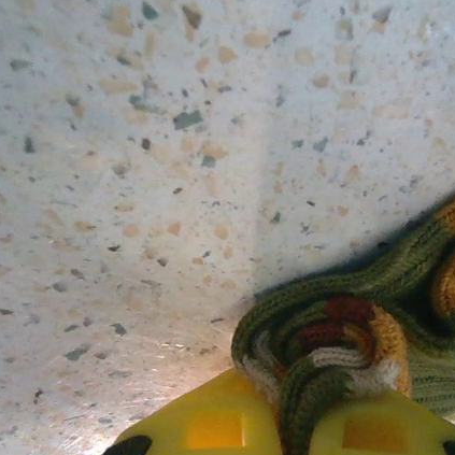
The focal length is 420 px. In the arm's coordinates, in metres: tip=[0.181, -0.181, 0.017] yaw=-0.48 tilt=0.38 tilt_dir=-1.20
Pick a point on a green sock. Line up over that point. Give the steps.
Green sock: pixel (408, 272)
Where the gripper would land: (282, 352)
Offset right in the image: about 0.025 m
Offset up in the image: about 0.026 m
Image right, in the arm's axes = (cos(yaw), sin(yaw)) = (cos(-0.48), sin(-0.48)) = (0.887, -0.462)
Image up, in the arm's axes = (-sin(yaw), cos(yaw)) = (0.462, 0.887)
Move = offset right * image right + offset up * image up = 0.025 * (0.887, -0.462) + 0.026 * (0.462, 0.887) = (0.034, 0.012) m
Target = tip + move = (0.181, -0.181) + (0.034, 0.012) = (0.215, -0.169) m
Length of the move = sqrt(0.034^2 + 0.012^2) = 0.036 m
Lined up before the move (within 0.02 m)? 0.036 >= 0.02, so no
